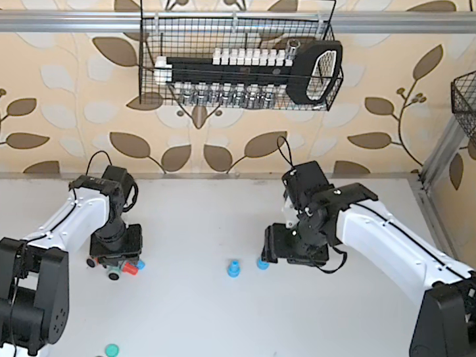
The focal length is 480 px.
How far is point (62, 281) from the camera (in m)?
0.607
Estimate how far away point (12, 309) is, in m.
0.615
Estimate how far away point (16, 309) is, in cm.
61.2
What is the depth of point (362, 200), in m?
0.671
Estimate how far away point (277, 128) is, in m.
1.154
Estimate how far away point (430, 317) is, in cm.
51.6
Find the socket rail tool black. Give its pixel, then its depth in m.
(306, 73), 0.851 m
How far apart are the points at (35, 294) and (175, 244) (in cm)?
52.1
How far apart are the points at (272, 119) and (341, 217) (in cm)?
52.5
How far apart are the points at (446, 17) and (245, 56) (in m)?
0.429
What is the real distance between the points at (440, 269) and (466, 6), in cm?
65.6
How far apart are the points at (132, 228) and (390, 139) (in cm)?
68.4
